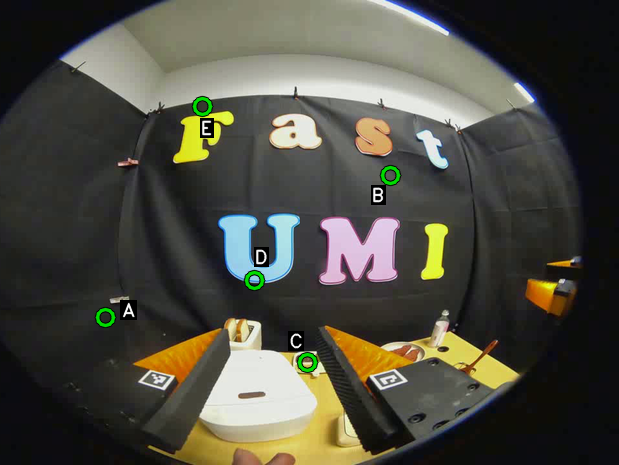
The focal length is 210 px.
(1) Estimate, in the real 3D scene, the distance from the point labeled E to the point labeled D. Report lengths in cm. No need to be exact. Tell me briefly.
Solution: Roughly 104cm.
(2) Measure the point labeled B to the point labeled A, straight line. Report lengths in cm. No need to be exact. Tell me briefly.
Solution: It comes to 147cm.
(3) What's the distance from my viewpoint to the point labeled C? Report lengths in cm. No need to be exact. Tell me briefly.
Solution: It's about 64cm away.
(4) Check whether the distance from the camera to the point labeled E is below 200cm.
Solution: yep
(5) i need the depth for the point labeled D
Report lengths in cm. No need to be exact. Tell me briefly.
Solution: Around 78cm.
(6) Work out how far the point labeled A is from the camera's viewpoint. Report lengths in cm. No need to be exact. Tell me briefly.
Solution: Estimated at 47cm.
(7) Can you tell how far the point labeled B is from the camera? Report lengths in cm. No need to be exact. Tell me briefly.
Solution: It's about 86cm away.
